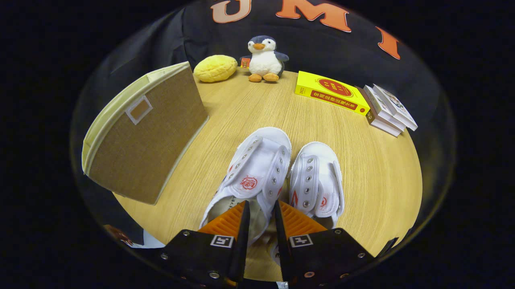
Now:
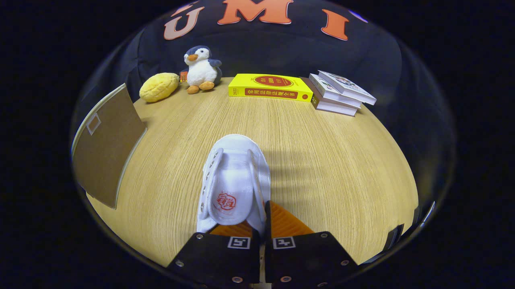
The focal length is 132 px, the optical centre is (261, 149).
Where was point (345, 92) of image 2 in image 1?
[396, 115]
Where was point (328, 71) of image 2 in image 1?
[382, 86]
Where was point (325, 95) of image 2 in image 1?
[379, 114]
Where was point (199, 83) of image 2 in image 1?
[264, 73]
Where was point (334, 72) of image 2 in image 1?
[387, 88]
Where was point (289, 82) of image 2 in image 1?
[350, 92]
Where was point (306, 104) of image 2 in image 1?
[362, 118]
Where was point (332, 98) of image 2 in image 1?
[385, 118]
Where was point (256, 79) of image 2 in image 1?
[319, 82]
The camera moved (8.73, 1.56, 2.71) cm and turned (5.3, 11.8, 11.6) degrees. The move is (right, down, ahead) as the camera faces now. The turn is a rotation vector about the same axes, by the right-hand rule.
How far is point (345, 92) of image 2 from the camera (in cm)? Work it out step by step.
In image 1: (396, 115)
Lens distortion: too large to triangulate
Estimated depth ≈ 29.7 cm
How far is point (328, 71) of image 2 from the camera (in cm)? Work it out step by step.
In image 1: (382, 86)
Lens distortion: too large to triangulate
Estimated depth ≈ 46.9 cm
